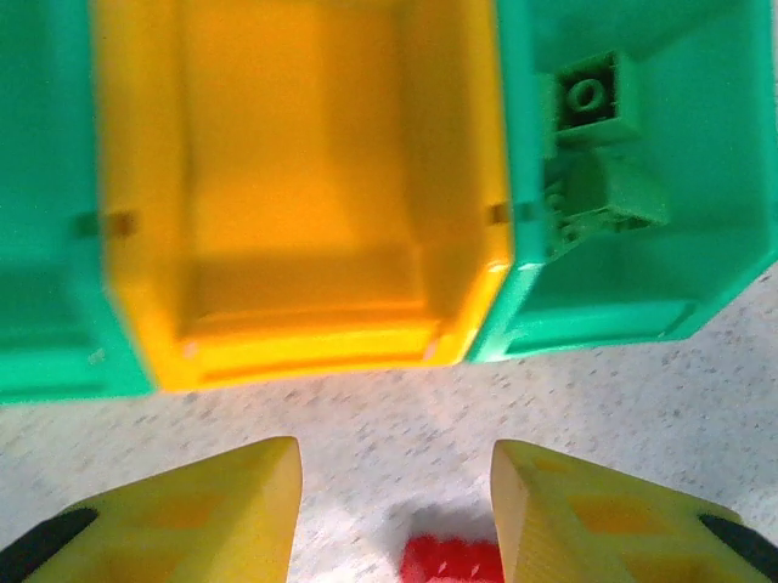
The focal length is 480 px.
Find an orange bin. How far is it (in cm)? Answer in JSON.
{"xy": [306, 167], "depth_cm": 21.5}
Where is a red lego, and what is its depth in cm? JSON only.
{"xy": [430, 559], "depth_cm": 21.2}
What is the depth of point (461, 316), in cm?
18.1
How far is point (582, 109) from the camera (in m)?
0.219
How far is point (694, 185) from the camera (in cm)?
22.4
